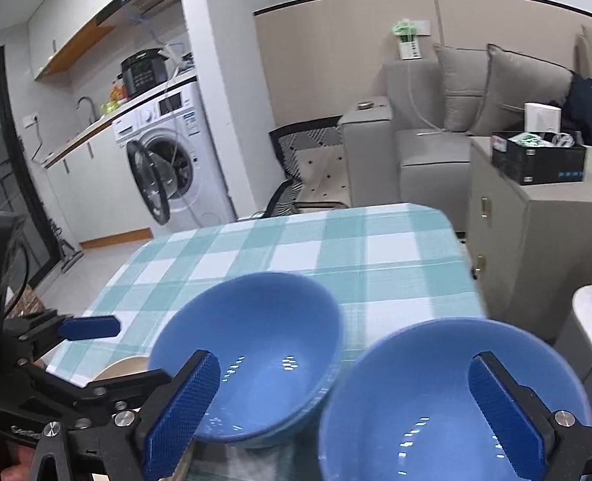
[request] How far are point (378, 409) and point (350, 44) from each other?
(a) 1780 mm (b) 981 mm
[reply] (a) 1780 mm
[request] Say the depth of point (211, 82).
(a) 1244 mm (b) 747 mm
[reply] (a) 1244 mm
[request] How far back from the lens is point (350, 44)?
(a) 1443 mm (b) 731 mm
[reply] (a) 1443 mm
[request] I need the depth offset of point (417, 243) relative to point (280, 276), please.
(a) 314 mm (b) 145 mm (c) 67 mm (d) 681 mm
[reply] (b) 145 mm
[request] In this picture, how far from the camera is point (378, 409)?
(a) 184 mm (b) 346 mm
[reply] (a) 184 mm
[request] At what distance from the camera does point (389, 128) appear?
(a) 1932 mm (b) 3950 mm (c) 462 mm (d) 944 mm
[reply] (d) 944 mm
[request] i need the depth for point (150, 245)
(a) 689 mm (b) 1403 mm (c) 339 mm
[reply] (a) 689 mm
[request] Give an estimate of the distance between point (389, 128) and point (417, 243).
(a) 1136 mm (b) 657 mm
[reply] (b) 657 mm
